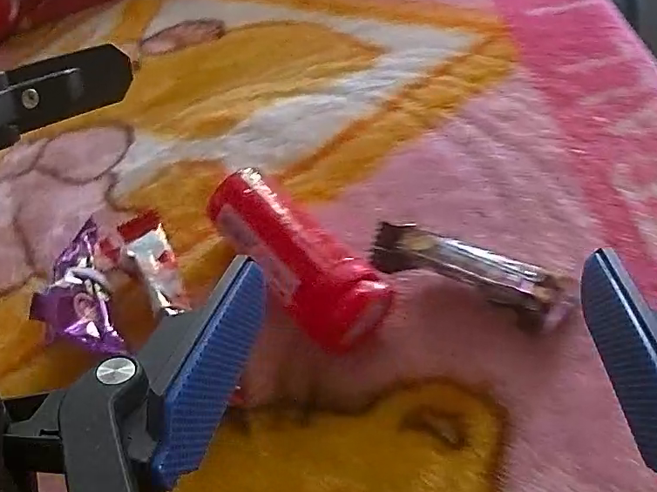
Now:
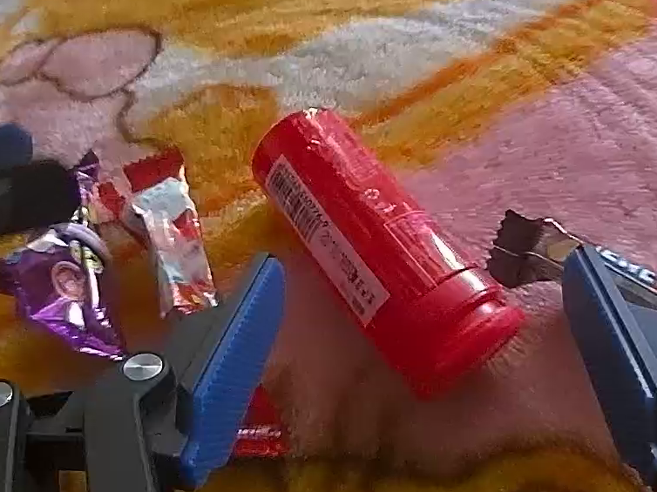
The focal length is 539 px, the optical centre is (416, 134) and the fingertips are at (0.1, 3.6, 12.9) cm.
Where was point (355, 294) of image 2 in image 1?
[284, 291]
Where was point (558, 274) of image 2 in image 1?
[424, 262]
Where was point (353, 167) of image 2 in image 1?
[275, 206]
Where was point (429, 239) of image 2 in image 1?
[331, 249]
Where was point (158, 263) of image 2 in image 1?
[148, 286]
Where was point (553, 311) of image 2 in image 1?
[423, 288]
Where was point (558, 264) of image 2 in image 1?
[422, 254]
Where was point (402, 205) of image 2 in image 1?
[312, 229]
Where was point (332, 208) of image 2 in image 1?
[262, 235]
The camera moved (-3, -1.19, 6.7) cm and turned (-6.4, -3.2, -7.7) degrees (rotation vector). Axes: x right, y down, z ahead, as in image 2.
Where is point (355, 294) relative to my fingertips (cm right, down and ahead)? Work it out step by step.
In image 1: (284, 291)
Lens distortion: small
Corrected for the turn = (284, 291) rotated by (6.4, 3.2, 7.7) degrees = (303, 210)
Disparity in y = 210 - 294 = -84 px
Pixels from centre = 210 - 134 = 76 px
Depth = (focal length · move down - pixels from centre · move ahead) / disparity = (539 · (-1.19) - 76 · 6.7) / (-84) = (-641.41 - 509.2) / (-84) = -1150.61 / (-84) = 13.7 cm
Right of the camera = (x - centre x) · depth / focal length = (355 - 416) · 13.7 / 539 = -1.6 cm
Down from the camera = (y - centre y) · depth / focal length = (294 - 134) · 13.7 / 539 = 4.1 cm
Offset = (right, down, depth) - fingertips = (-1.6, 4.1, 13.7) - (0.1, 3.6, 12.9) = (-1.7, 0.5, 0.8) cm
Is that point where the fingertips would close? maybe
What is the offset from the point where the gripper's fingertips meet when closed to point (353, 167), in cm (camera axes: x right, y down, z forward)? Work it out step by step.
In image 1: (275, 206)
Lens distortion: too large to triangulate
Depth ≈ 14.7 cm
Right of the camera = (x - centre x) · depth / focal length = (353 - 416) · 14.7 / 539 = -1.7 cm
Down from the camera = (y - centre y) · depth / focal length = (167 - 134) · 14.7 / 539 = 0.9 cm
Offset = (right, down, depth) - fingertips = (-1.7, 0.9, 14.7) - (0.1, 3.6, 12.9) = (-1.8, -2.7, 1.8) cm
Is that point where the fingertips would close? no
